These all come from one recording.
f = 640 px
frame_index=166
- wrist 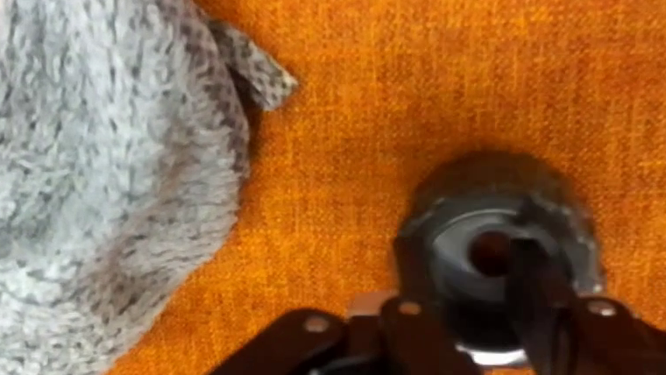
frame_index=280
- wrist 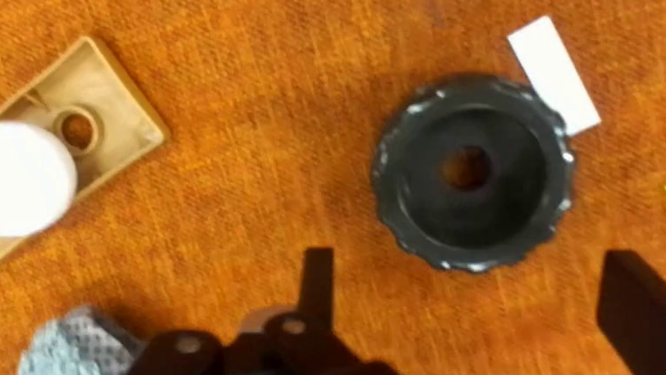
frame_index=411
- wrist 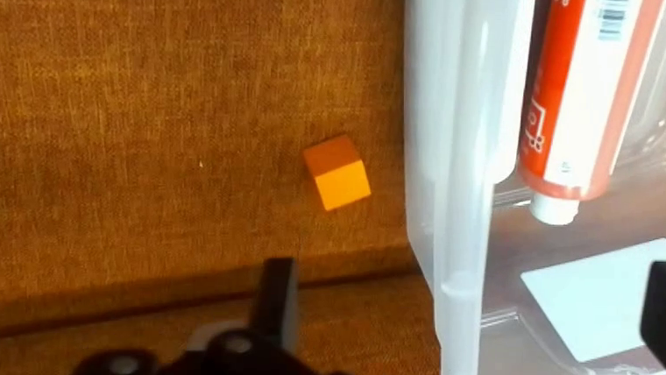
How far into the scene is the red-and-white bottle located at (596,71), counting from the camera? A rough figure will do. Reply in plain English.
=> It's 30 cm away.
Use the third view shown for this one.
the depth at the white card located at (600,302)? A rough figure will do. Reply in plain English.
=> The camera is 37 cm from the white card located at (600,302).
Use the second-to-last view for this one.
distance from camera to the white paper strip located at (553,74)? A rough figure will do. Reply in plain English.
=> I'd estimate 21 cm.
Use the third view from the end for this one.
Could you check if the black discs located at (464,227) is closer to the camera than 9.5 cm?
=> No.
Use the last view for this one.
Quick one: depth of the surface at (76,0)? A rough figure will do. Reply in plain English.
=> Depth: 27 cm.
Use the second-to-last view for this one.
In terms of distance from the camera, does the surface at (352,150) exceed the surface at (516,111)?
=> Yes.
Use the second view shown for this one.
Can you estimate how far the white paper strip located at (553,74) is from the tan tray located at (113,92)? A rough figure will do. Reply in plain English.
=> My estimate is 15 cm.
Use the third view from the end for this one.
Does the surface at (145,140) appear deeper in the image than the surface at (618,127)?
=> No.
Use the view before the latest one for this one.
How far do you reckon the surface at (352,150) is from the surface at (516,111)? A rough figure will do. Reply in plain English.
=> I get 6 cm.
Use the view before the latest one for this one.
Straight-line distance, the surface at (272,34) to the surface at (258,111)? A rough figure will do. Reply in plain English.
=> Best guess: 3 cm.
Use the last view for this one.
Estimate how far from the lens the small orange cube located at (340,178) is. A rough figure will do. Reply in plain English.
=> Close to 35 cm.
